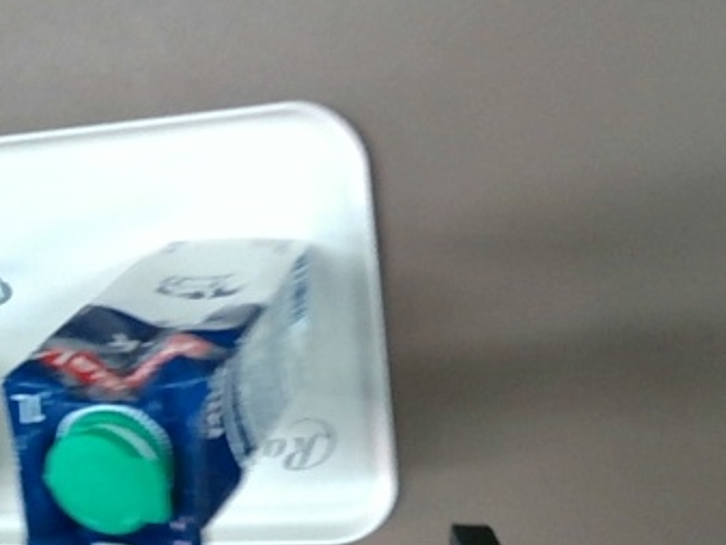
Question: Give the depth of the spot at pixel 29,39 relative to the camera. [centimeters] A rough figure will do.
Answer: About 38 centimetres.

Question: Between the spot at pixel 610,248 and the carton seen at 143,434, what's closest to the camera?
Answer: The carton seen at 143,434.

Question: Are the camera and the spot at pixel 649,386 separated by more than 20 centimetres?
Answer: Yes.

